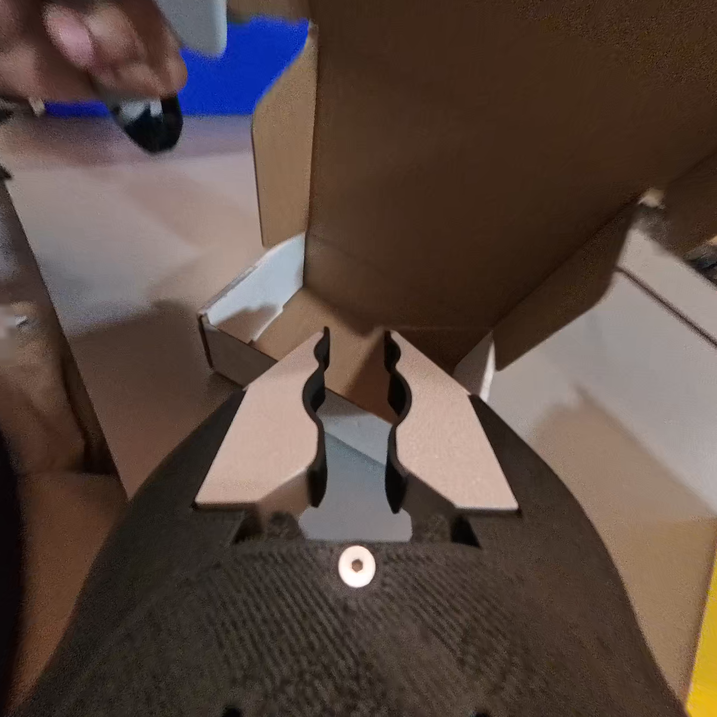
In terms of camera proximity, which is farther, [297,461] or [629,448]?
[629,448]

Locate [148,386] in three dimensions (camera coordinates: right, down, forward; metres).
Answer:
(-0.125, 0.017, 0.180)

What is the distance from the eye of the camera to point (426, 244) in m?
0.162

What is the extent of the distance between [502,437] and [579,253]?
0.101 metres

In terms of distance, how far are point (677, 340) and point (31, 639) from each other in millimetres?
620

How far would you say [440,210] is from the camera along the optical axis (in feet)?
0.477

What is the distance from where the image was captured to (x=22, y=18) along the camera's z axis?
0.395 feet

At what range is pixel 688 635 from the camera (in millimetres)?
183

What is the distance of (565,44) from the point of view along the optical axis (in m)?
0.091

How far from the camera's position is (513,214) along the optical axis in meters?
0.132

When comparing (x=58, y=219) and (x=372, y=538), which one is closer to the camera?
(x=372, y=538)

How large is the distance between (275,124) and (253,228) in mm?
156

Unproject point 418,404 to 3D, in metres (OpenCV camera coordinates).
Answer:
(0.018, 0.014, 0.089)

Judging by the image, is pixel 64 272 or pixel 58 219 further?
pixel 58 219

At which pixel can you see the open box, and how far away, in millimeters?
[248,287], 178 millimeters

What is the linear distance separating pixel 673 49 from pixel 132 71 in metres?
0.199

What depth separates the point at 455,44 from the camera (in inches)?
3.99

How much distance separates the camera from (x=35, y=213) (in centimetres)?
22.2
